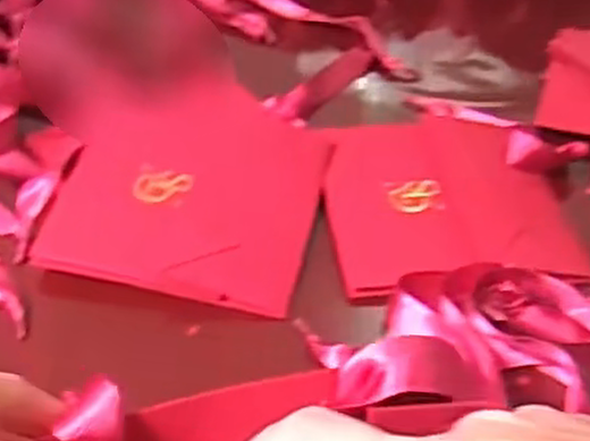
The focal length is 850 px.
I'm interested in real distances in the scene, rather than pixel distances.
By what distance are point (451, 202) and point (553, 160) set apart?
77 mm

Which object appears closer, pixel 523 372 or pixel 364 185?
pixel 523 372

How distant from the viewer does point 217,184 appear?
1.609 ft

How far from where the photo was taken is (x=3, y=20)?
2.063 feet

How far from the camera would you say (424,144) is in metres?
0.531

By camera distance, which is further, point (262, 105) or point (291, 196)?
point (262, 105)

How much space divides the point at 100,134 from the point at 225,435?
0.323 metres

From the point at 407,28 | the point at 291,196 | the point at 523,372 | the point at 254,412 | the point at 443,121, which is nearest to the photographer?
the point at 254,412

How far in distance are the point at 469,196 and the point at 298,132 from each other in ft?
0.374

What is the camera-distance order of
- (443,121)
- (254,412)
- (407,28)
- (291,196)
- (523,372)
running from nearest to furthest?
(254,412), (523,372), (291,196), (443,121), (407,28)

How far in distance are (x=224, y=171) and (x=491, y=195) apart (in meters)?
0.157

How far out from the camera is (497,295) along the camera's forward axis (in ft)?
1.479

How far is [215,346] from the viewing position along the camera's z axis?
1.387 feet

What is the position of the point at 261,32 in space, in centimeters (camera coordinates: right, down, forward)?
(-2.6, -14.2, 64.6)

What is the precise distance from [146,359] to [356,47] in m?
0.313

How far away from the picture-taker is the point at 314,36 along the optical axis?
2.102 feet

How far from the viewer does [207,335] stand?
42.6 cm

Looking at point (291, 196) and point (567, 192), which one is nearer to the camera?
point (291, 196)

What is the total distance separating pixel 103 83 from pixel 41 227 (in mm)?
149

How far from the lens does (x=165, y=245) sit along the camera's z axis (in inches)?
18.01

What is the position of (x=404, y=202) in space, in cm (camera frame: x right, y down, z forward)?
(6.4, -1.0, 49.9)

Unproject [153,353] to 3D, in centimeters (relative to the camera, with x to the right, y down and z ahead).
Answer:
(-7.1, 6.7, 41.9)

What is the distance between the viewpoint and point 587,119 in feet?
1.834
